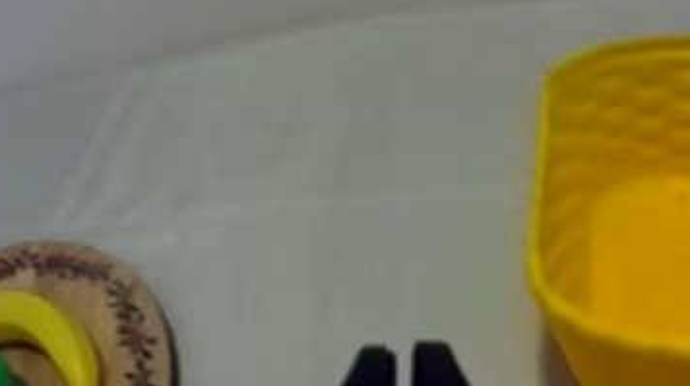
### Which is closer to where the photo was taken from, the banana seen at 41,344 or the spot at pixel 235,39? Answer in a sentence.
Pretty sure it's the banana seen at 41,344.

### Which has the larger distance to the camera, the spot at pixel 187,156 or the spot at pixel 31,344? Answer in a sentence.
The spot at pixel 187,156 sits farther back.

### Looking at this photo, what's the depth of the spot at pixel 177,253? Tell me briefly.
Depth: 0.512 meters.

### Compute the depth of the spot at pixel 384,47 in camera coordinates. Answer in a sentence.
The depth is 0.642 meters.

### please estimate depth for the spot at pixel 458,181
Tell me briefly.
0.509 meters.

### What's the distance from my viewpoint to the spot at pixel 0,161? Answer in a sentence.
I'd say 0.641 meters.

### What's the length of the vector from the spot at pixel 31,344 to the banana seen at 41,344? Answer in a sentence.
My estimate is 0.035 meters.

